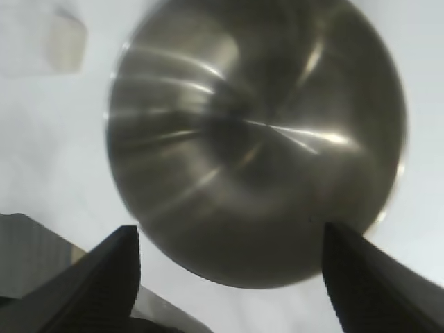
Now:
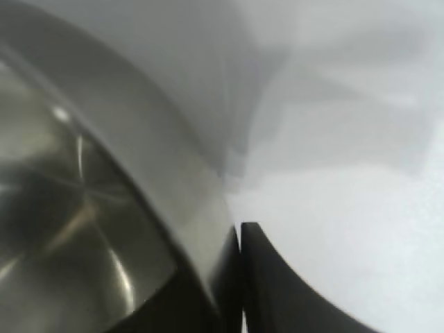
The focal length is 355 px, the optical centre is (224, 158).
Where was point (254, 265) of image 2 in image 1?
on the gripper
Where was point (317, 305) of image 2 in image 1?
on the gripper
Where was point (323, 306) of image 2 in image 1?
on the gripper
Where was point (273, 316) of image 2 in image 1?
on the gripper
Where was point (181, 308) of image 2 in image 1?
on the gripper
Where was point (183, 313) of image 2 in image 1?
on the gripper
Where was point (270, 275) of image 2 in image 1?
on the gripper
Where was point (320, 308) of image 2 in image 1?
on the gripper
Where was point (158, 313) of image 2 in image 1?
on the gripper
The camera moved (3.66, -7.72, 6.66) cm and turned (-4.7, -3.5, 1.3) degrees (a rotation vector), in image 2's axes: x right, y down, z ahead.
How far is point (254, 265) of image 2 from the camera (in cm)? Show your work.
Match in image 1: it moves with the camera, so can't triangulate
Depth ≈ 9.0 cm
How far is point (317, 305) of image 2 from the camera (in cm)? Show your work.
Match in image 1: it moves with the camera, so can't triangulate
Depth ≈ 7.2 cm
